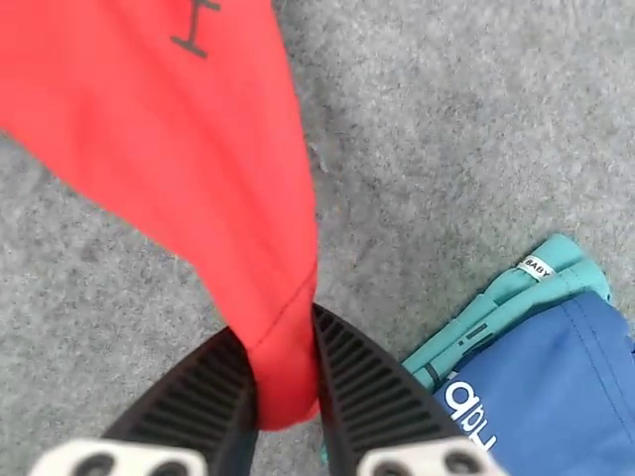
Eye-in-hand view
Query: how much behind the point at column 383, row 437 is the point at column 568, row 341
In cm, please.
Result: about 12.9 centimetres
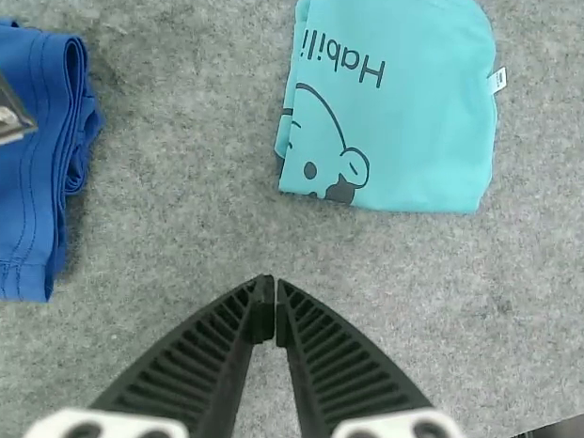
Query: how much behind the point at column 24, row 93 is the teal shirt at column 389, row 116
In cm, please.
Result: about 6.3 centimetres
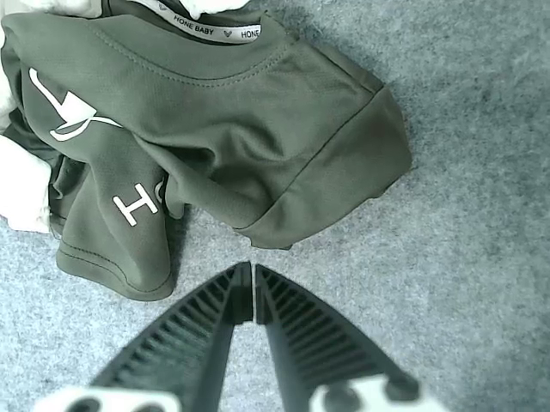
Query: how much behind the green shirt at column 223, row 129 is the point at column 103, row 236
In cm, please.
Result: about 4.2 centimetres
